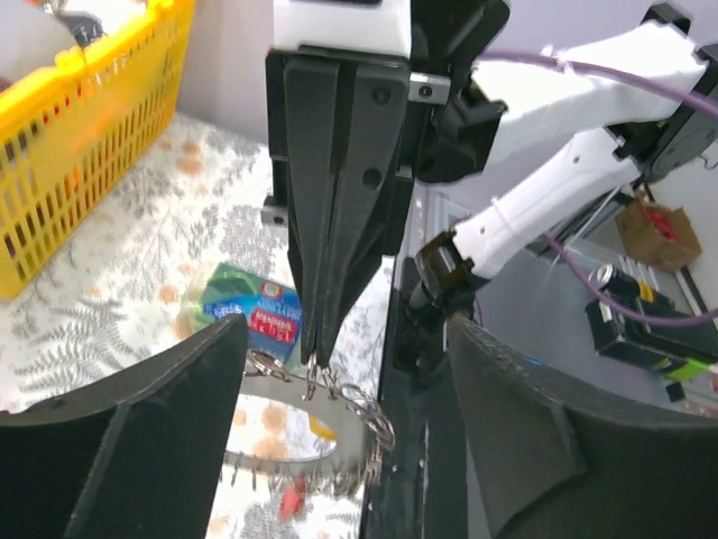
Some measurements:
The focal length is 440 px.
What's the range from the camera to the red key @ (291, 501)? 43.7 centimeters
Pick the farther one: point (65, 264) or point (572, 236). point (572, 236)
Could you work out the distance between the red key @ (291, 501) and point (389, 33)? 42.1 centimeters
Of point (198, 367) and point (607, 254), which one is farther from the camera? point (607, 254)
How far does the camera sit from point (388, 326)? 61.4 centimeters
Estimate the distance between the camera and point (389, 33). 18.3 centimeters
